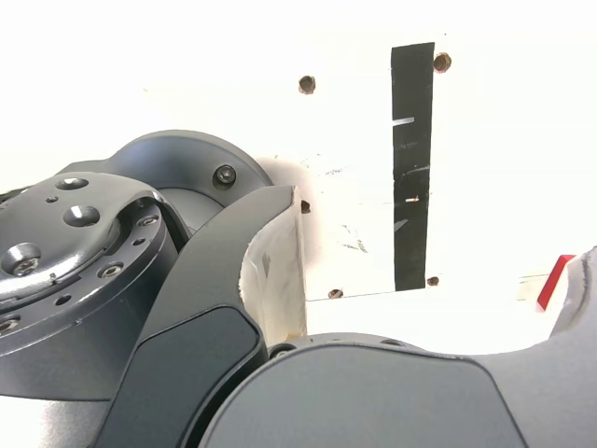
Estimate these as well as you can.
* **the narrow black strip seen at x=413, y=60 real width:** 2 centimeters
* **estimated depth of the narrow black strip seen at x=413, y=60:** 17 centimeters
